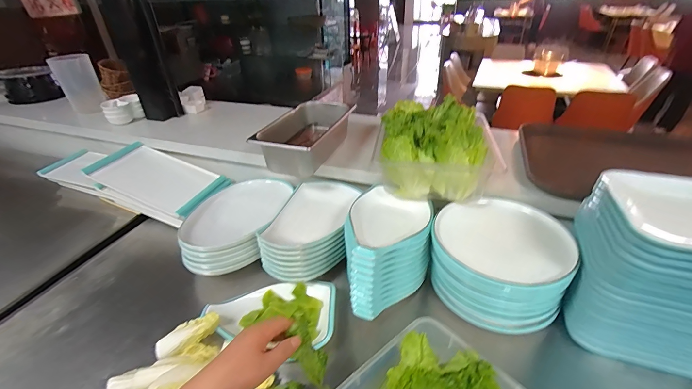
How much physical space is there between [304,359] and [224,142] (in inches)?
40.46

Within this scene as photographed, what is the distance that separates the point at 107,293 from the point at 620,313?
1019 millimetres

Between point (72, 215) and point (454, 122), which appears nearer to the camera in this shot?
point (454, 122)

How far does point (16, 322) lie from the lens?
2.206 ft

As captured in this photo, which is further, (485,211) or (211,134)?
(211,134)

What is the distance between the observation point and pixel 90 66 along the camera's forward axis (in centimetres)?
129.4

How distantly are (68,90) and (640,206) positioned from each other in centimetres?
194.7

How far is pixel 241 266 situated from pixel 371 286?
33.8 cm

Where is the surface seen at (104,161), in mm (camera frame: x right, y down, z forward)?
(-739, -100, 1000)

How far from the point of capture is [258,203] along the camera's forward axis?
3.048ft

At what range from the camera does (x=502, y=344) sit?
2.253 feet

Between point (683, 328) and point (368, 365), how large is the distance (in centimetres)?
50.8

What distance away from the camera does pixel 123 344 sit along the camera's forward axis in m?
0.657

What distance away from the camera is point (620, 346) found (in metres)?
0.571

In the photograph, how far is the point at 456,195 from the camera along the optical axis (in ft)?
2.366

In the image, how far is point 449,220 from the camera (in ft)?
2.485

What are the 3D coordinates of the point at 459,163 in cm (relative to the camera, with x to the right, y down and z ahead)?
(25.1, -6.8, 72.1)

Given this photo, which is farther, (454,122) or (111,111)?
(111,111)

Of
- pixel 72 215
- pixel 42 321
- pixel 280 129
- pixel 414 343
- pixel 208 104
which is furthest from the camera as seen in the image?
pixel 208 104

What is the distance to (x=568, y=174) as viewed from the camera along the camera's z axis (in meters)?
1.114

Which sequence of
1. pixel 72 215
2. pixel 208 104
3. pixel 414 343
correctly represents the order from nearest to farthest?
pixel 414 343 → pixel 72 215 → pixel 208 104

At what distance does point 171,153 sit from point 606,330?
3.931 feet

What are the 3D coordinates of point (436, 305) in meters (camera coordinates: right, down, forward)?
(0.211, 0.261, 0.766)
